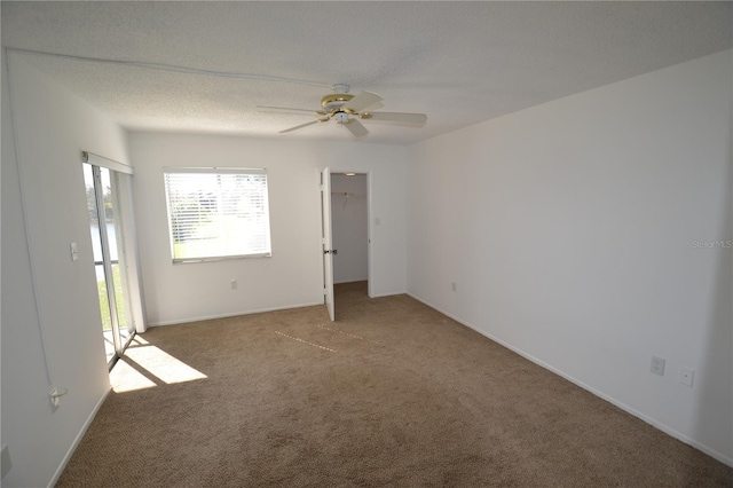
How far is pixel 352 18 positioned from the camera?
4.86 feet

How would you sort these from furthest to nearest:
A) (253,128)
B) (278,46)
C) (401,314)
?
(401,314) > (253,128) > (278,46)

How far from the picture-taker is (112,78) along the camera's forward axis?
7.10 feet

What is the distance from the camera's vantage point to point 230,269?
14.5 feet

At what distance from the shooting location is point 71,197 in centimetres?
232

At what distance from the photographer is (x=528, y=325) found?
10.5 feet

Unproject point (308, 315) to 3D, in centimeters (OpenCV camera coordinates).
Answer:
(-79, 98, 446)

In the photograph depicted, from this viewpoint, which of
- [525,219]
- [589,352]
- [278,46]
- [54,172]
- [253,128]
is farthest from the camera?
[253,128]

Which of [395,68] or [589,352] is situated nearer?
[395,68]

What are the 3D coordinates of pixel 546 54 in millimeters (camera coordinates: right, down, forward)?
(1040, -1093, 1879)

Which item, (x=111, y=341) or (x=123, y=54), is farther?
(x=111, y=341)

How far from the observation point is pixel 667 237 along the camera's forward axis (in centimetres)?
214

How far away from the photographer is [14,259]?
1.66 m

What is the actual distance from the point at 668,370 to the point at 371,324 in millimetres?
2768

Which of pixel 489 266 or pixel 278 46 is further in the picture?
pixel 489 266

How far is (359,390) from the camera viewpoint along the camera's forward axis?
2.71m

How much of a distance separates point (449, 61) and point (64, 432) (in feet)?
10.7

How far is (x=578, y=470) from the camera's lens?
6.22 ft

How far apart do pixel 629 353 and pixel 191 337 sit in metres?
4.24

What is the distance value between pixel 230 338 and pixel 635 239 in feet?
12.9

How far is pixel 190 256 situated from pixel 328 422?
3011 mm

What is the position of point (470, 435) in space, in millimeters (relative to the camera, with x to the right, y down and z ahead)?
(692, 1280, 2174)

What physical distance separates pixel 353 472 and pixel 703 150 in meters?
2.83
